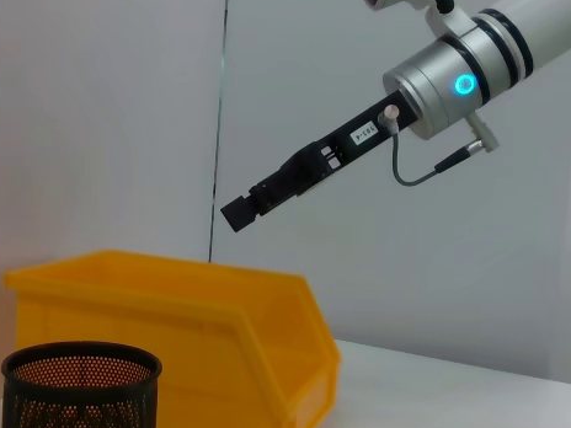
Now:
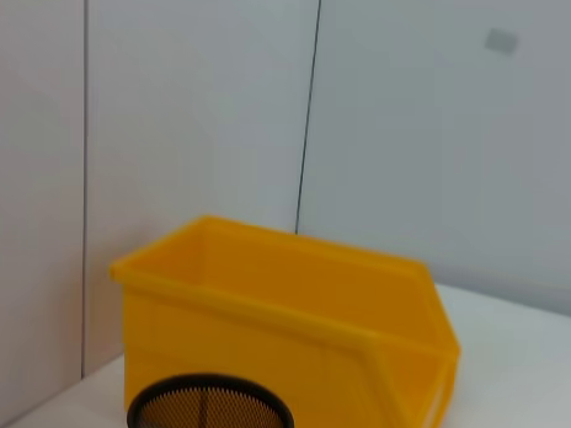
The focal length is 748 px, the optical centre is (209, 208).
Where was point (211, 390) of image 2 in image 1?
[90, 359]
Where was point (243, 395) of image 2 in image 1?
[120, 359]
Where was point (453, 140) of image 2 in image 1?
[344, 204]
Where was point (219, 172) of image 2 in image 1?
[125, 224]
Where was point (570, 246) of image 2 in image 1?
[454, 297]
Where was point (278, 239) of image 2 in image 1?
[172, 264]
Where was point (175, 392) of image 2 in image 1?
[55, 358]
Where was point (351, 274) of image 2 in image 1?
[239, 292]
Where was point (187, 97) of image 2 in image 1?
[91, 145]
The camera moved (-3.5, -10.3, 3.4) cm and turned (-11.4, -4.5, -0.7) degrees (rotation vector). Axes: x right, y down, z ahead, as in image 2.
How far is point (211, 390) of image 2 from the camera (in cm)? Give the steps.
Match in image 1: (90, 359)
Lens distortion: small
Corrected for the turn = (90, 359) rotated by (11.4, 4.5, 0.7) degrees = (151, 206)
Disparity in y = 206 - 390 = -184 px
Pixels from centre = 206 - 208 = -2 px
Depth = (focal length * move down - pixels from centre * move ahead) / disparity = (748 * (-10.3) - (-2) * 3.4) / (-184) = (-7704.4 - (-6.8)) / (-184) = -7697.6 / (-184) = 41.8 cm
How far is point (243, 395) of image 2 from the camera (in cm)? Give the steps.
Match in image 1: (120, 359)
Lens distortion: small
Corrected for the turn = (120, 359) rotated by (11.4, 4.5, 0.7) degrees = (180, 207)
Disparity in y = 207 - 395 = -188 px
Pixels from centre = 207 - 208 = -1 px
Depth = (focal length * move down - pixels from centre * move ahead) / disparity = (748 * (-10.3) - (-1) * 3.4) / (-188) = (-7704.4 - (-3.4)) / (-188) = -7701 / (-188) = 41.0 cm
